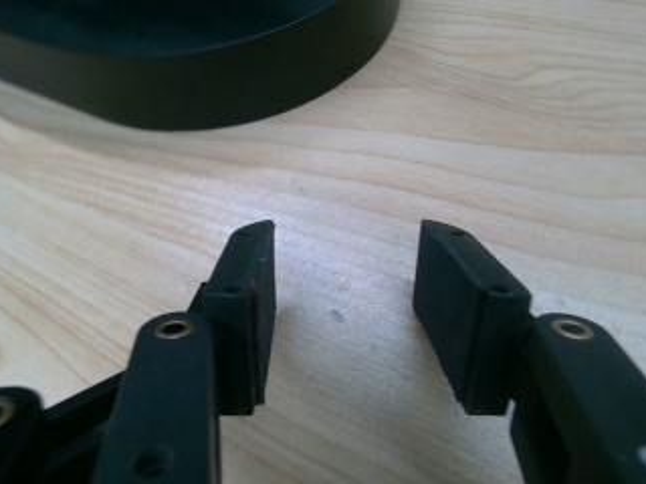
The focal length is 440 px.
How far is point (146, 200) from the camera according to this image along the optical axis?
0.437ft

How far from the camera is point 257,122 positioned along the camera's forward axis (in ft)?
0.485

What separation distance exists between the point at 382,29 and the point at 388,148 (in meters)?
0.049

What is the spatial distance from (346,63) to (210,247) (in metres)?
0.077

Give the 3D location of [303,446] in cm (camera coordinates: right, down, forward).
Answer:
(-0.4, 4.5, 9.6)

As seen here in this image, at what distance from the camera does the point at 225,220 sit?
128 mm

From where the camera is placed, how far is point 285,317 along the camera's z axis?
111 mm

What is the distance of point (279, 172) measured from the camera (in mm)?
136

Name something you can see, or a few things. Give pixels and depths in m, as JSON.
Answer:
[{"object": "tray wall", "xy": [188, 95], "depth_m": 0.133}]

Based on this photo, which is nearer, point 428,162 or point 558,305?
point 558,305

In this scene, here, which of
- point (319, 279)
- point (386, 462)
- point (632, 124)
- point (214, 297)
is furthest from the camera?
point (632, 124)

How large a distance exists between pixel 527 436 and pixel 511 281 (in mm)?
24

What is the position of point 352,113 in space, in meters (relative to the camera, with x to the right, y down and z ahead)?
(0.010, -0.043, 0.147)

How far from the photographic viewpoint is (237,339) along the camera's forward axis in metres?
0.070

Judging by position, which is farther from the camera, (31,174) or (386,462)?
(31,174)

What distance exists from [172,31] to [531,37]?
0.453ft

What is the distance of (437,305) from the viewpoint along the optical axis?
8.6cm

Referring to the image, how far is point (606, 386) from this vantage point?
0.056 metres
